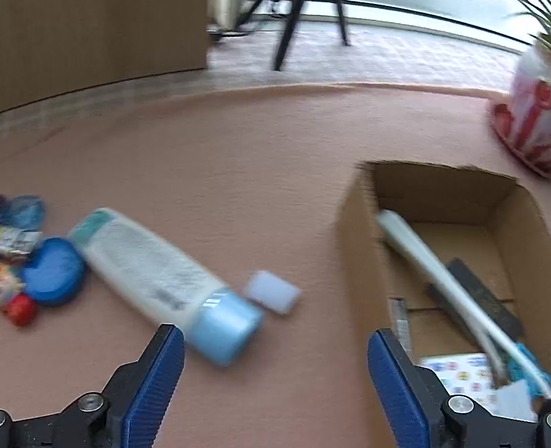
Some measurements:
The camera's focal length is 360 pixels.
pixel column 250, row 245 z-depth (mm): 271
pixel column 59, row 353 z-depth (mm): 200
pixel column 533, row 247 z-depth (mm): 259
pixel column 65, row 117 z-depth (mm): 334
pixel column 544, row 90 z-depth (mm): 325
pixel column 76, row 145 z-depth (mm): 298
